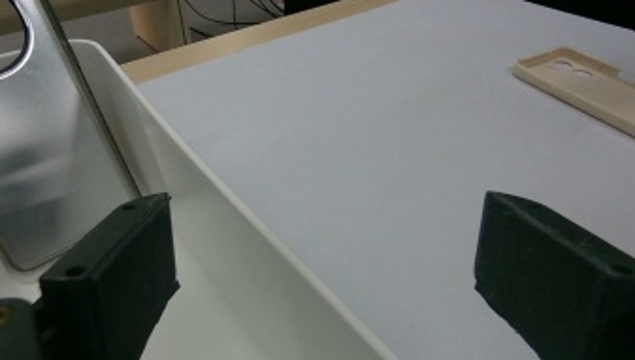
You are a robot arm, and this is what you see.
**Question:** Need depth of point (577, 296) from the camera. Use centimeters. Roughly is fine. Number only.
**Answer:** 7

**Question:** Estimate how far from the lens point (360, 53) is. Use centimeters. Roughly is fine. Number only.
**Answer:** 45

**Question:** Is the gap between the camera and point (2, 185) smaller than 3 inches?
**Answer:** No.

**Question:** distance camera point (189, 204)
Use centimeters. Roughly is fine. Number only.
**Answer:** 19

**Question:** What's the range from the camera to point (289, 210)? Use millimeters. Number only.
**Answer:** 269

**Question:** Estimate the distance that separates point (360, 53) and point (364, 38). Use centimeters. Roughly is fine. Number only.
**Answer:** 4

